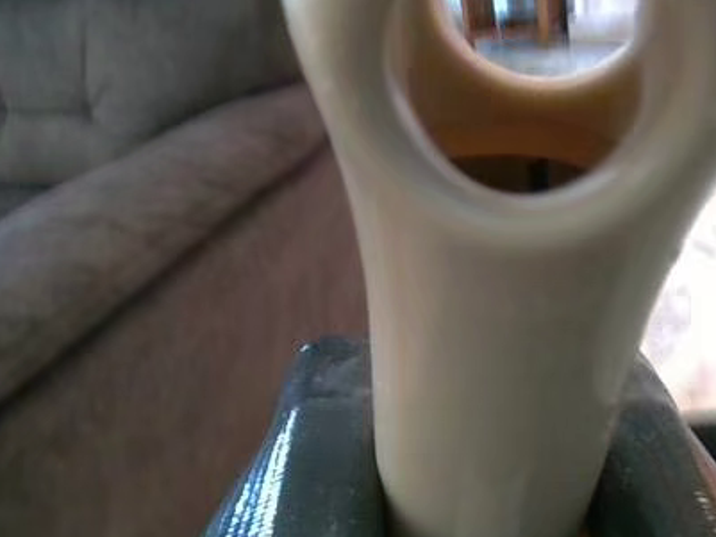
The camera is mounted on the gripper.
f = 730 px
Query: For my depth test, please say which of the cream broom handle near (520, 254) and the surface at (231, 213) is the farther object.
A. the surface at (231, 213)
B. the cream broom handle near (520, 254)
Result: A.
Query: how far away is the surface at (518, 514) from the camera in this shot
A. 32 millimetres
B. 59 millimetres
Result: B.
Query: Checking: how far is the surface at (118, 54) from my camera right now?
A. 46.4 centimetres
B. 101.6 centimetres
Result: B.
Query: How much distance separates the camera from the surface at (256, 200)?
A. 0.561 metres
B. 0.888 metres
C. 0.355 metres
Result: B.
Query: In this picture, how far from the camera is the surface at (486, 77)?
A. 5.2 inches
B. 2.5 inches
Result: B.
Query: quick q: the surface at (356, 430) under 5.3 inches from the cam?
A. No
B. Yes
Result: B.
